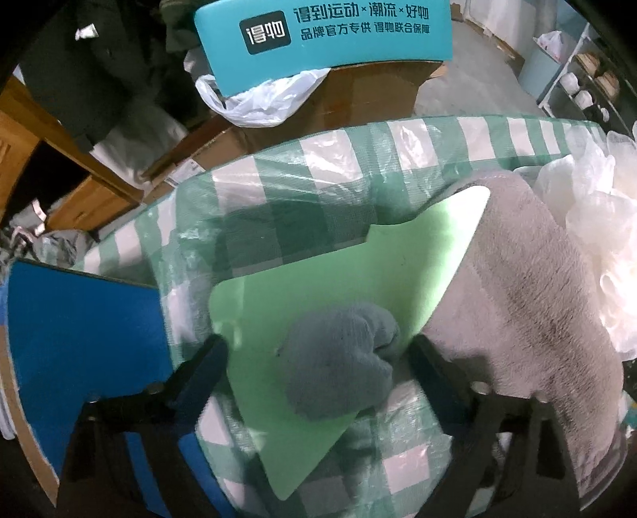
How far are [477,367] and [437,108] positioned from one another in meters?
0.79

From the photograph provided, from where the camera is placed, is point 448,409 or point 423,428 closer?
point 448,409

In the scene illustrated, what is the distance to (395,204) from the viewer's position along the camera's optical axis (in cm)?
13.9

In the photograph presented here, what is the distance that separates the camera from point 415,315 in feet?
0.35

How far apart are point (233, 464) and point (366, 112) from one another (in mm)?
483

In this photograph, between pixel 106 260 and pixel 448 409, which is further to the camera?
pixel 106 260

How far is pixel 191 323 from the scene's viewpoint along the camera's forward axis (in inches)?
5.01

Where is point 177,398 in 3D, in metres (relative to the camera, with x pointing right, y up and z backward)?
(-0.047, -0.044, -0.064)

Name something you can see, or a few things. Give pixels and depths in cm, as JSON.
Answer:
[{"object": "grey sock", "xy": [339, 358], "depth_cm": 9.2}, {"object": "green sheet", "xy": [319, 287], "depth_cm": 12.4}, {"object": "grey towel", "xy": [517, 287], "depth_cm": 8.3}]

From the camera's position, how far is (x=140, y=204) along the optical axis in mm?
578

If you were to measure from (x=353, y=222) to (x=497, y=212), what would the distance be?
0.08 m

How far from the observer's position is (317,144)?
137 millimetres

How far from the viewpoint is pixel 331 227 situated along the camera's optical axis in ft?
0.46

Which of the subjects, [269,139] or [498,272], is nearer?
[498,272]

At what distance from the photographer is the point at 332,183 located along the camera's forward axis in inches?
5.45

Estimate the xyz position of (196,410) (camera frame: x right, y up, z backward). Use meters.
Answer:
(-0.047, -0.055, -0.075)

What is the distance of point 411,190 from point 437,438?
6.40 inches

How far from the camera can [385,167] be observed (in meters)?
0.14
